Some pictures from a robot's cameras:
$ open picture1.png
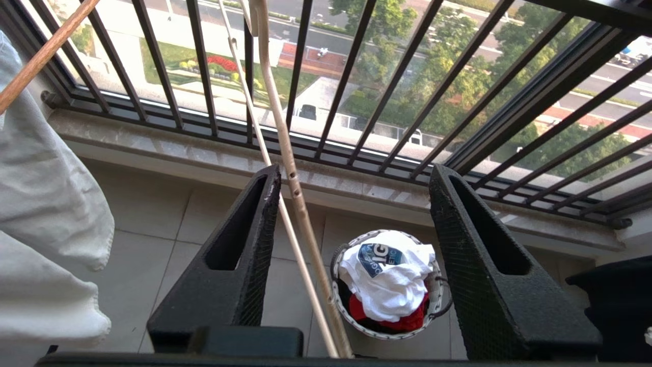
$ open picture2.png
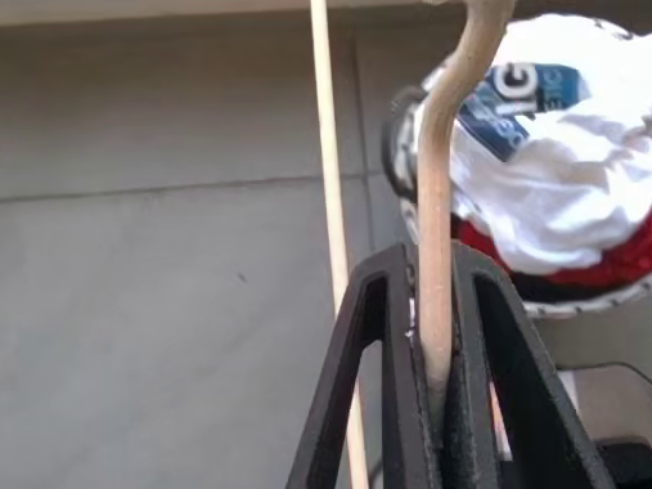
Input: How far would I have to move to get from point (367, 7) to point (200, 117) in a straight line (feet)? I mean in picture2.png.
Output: Around 1.0 ft, point to point.
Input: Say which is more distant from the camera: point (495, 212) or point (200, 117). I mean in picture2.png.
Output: Point (200, 117) is farther.
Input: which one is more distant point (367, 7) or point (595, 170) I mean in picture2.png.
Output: The more distant is point (367, 7).
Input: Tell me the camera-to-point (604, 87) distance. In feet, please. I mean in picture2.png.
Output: 2.4 ft from the camera.
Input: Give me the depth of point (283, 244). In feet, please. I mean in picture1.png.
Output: I'd say 4.7 ft.
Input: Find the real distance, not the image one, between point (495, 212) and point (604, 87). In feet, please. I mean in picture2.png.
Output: Just about 0.5 ft.
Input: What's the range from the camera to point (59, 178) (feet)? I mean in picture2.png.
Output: Roughly 4.3 ft.
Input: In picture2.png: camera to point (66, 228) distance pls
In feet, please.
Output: The camera is 4.3 ft from point (66, 228).
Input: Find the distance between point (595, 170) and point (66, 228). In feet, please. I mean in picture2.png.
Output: 2.8 ft
